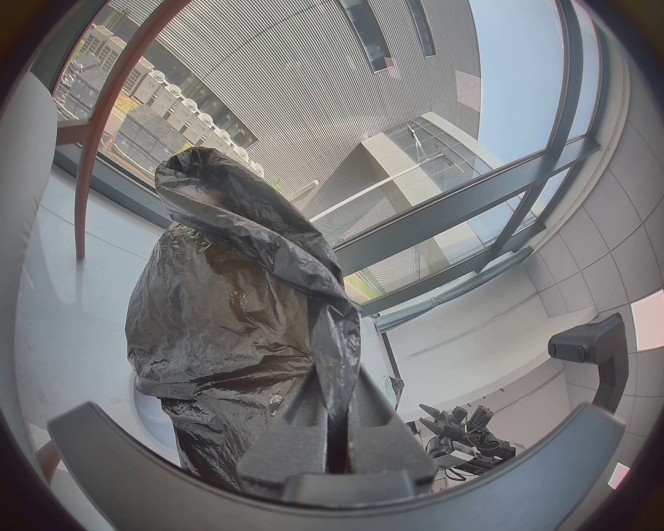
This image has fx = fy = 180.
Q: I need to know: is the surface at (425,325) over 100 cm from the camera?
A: Yes.
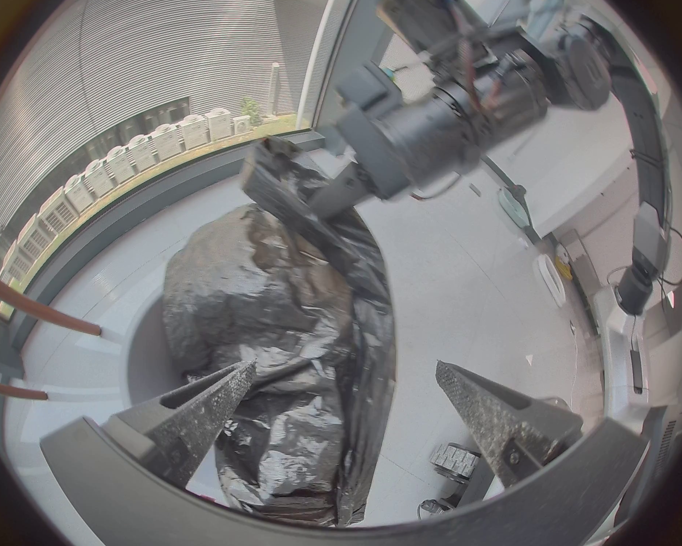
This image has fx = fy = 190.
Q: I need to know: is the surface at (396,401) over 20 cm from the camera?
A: Yes.
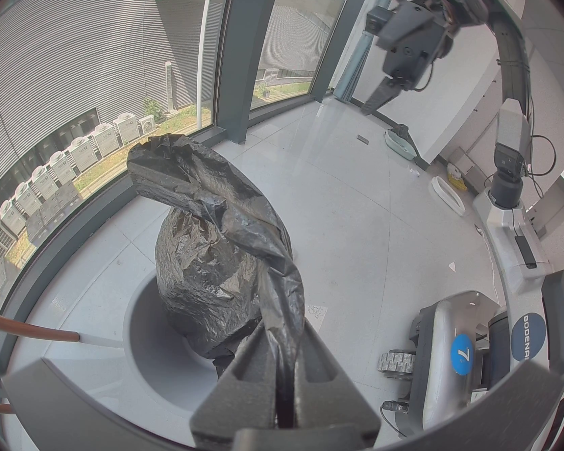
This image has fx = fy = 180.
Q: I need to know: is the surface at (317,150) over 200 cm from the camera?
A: No.
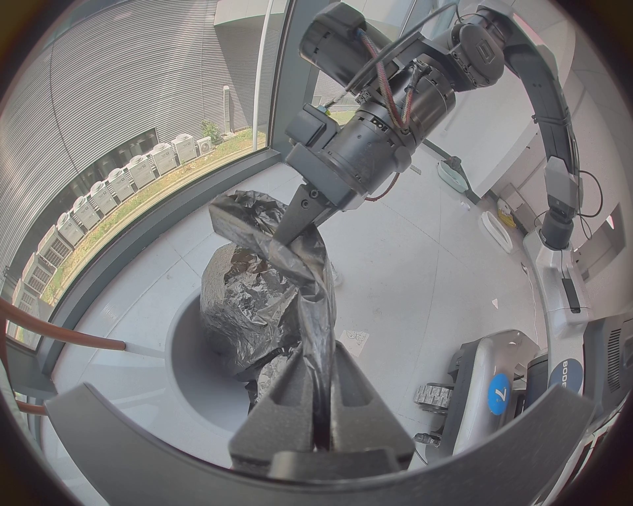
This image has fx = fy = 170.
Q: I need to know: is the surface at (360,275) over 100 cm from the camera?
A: No.
